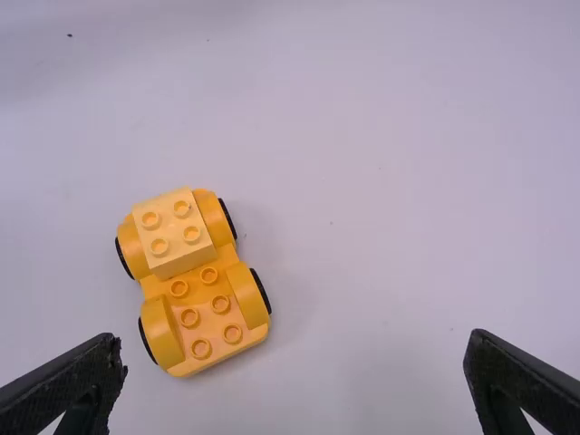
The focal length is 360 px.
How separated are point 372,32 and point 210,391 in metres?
0.312

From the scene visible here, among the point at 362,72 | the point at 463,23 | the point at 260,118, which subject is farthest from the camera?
the point at 463,23

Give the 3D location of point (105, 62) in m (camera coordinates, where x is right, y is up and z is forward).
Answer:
(-0.151, 0.129, 0.286)

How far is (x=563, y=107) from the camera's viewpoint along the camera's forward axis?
28.1 centimetres

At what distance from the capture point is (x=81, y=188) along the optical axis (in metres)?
0.230

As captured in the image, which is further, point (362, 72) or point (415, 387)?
point (362, 72)

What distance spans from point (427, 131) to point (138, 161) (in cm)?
20.8

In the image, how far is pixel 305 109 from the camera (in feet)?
0.881

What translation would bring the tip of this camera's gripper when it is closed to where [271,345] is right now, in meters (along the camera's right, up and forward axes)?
(-0.011, -0.030, 0.092)

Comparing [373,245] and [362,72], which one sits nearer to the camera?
[373,245]

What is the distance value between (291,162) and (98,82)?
6.63 inches

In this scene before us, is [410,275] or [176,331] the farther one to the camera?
[410,275]

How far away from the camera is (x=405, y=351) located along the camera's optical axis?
0.188m

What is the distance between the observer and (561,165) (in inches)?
9.92

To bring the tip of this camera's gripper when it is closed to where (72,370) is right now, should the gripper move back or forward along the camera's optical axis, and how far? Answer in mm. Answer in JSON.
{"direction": "back", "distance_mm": 20}

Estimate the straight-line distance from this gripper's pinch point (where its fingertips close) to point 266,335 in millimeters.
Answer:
82

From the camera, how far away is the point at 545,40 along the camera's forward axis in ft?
1.057

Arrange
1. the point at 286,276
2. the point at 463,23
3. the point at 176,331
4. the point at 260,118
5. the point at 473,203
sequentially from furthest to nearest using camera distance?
the point at 463,23, the point at 260,118, the point at 473,203, the point at 286,276, the point at 176,331

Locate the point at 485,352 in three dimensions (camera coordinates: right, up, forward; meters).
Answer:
(0.047, -0.032, 0.085)

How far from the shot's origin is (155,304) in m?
0.165

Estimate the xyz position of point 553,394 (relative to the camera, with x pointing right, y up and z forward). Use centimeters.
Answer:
(4.7, -3.1, 6.3)

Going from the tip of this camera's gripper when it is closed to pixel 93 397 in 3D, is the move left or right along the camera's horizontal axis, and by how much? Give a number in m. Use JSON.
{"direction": "left", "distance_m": 0.047}

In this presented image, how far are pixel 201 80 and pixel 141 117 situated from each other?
5.6 centimetres

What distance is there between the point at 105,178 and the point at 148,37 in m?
0.147

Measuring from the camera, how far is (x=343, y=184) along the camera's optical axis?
0.237 meters

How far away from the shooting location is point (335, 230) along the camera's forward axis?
220 mm

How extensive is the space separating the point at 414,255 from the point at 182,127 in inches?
7.15
